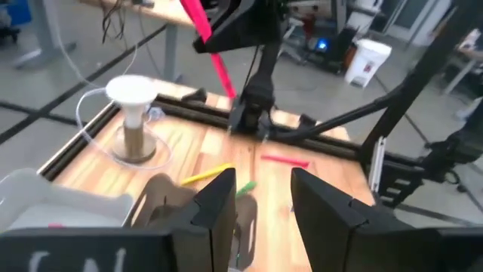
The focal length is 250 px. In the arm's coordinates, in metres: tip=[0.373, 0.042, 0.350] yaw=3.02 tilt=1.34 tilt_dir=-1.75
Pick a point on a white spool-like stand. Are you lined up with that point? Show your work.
White spool-like stand: pixel (131, 91)
Spot straight below the gripper: below the image
Offset right in the image ≈ -0.197 m
Offset up in the image ≈ 0.360 m
Image right, in the arm's axes = (cos(yaw), sin(yaw)) = (cos(3.02), sin(3.02)) = (-0.993, 0.121)
Image up, in the arm's axes = (-sin(yaw), cos(yaw)) = (-0.121, -0.993)
Move = offset right × image right + offset up × image up = -0.197 × (-0.993, 0.121) + 0.360 × (-0.121, -0.993) = (0.152, -0.381) m
Target = tip + move = (0.373, 0.042) + (0.152, -0.381) = (0.525, -0.339) m
Length of the move = √(0.152² + (-0.381)²) = 0.410 m
Lined up (within 0.02 m)? 0.410 ≥ 0.02, so no
